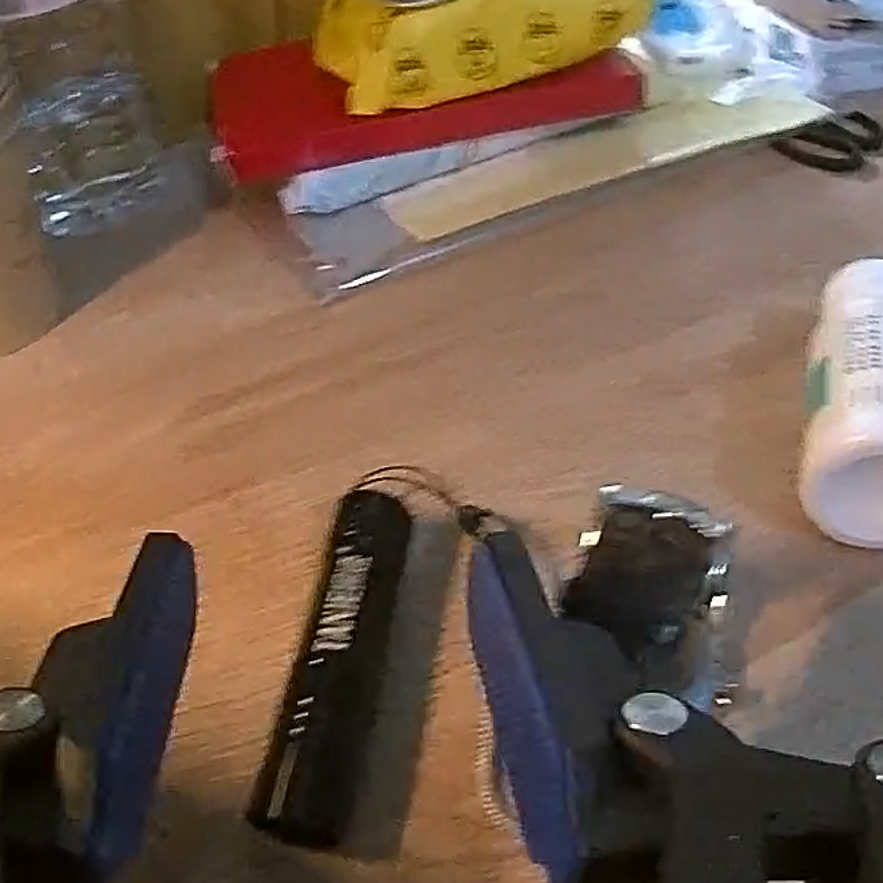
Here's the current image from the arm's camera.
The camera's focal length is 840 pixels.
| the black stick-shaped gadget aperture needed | 0.8 inches |
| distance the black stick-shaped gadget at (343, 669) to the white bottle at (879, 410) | 5.3 inches |
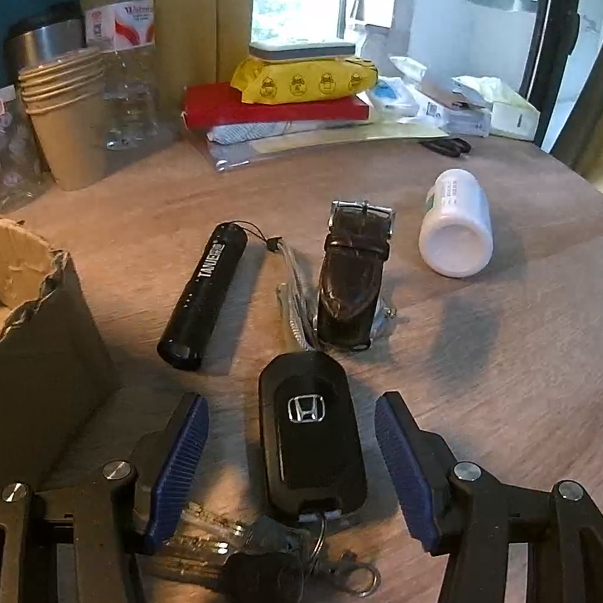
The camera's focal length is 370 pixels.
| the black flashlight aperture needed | 0.8 inches |
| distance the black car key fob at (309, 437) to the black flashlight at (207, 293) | 3.2 inches |
